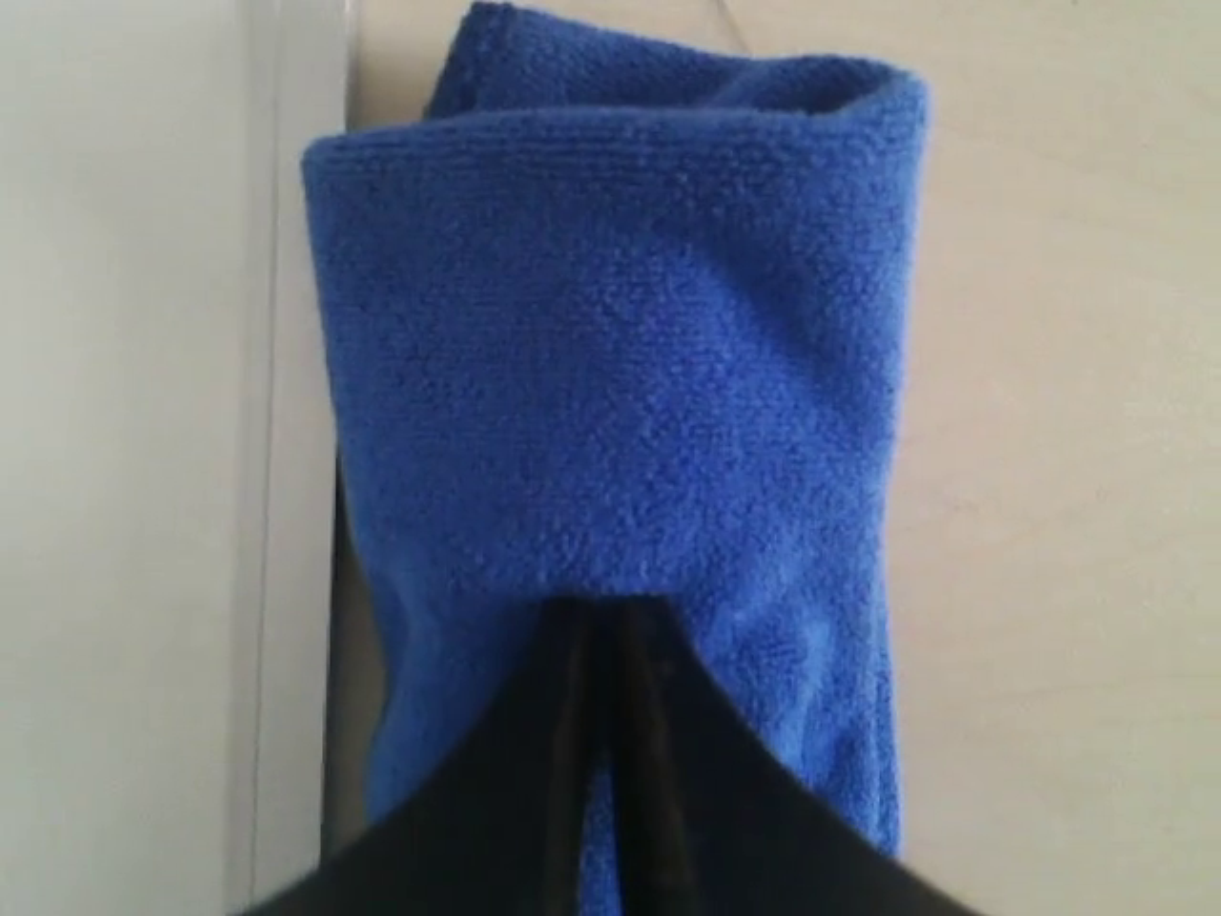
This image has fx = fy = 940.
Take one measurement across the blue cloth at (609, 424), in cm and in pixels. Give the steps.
True size ≈ 7.0 cm
Opposite edges: (338, 414), (893, 435)
Apparent size = √((893 − 338)² + (435 − 414)²) = 555 px
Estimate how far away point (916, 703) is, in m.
0.159
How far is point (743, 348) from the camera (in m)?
0.111
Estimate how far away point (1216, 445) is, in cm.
16.4
